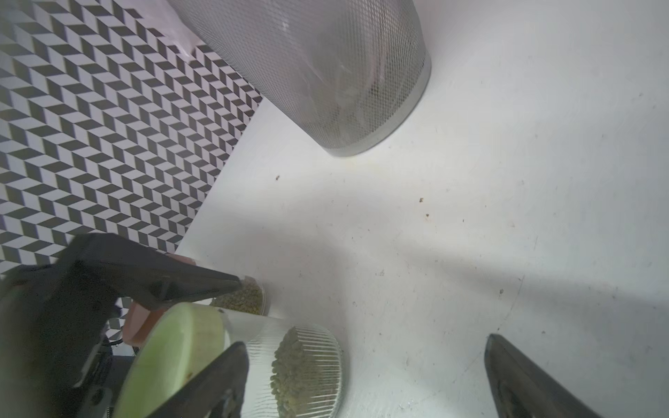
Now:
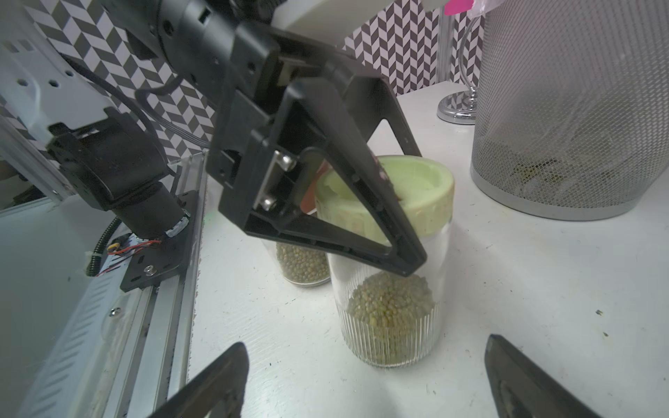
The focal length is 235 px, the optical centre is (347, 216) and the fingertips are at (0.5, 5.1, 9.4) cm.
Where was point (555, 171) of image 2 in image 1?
[344, 114]
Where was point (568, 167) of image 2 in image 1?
[348, 105]
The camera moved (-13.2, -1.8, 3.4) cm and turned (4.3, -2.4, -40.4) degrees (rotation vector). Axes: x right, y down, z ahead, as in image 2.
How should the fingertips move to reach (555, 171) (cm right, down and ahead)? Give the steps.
Match in image 1: (344, 114)
Lens distortion: small
With the camera's turn undone = (344, 114) rotated by (-4.3, 2.4, 40.4) degrees = (413, 157)
Parallax in x = 413 - 555 = -142 px
Pixels from centre = 413 - 347 = 66 px
Depth = (focal length * move right - pixels from centre * move ahead) / parallax = (235 * (-13.2) - 66 * 3.4) / (-142) = (-3102 - 224.4) / (-142) = -3326.4 / (-142) = 23.4 cm
Right of the camera: about 20.7 cm
Down from the camera: about -4.3 cm
From the fingertips = (right, down, depth) - fingertips = (20.7, -4.3, 23.4) - (0.5, 5.1, 9.4) = (20.2, -9.4, 14.0) cm
Is that point where the fingertips would close? no
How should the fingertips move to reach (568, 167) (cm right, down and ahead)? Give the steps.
Match in image 1: (348, 105)
Lens distortion: small
With the camera's turn undone = (348, 105) rotated by (-4.3, 2.4, 40.4) degrees = (421, 153)
Parallax in x = 421 - 568 = -147 px
Pixels from centre = 421 - 347 = 74 px
Depth = (focal length * move right - pixels from centre * move ahead) / parallax = (235 * (-13.2) - 74 * 3.4) / (-147) = (-3102 - 251.6) / (-147) = -3353.6 / (-147) = 22.8 cm
Right of the camera: about 21.5 cm
Down from the camera: about -4.6 cm
From the fingertips = (right, down, depth) - fingertips = (21.5, -4.6, 22.8) - (0.5, 5.1, 9.4) = (21.0, -9.7, 13.4) cm
Is that point where the fingertips would close? no
